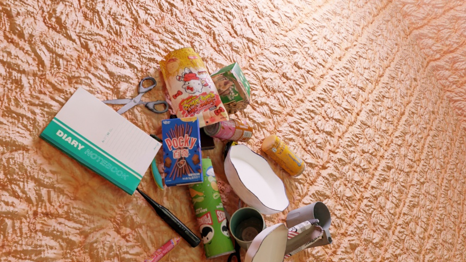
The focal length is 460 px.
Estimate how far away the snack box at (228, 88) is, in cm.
122.6
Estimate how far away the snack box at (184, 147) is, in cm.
105.1
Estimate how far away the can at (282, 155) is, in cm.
135.9
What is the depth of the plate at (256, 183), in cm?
113.9
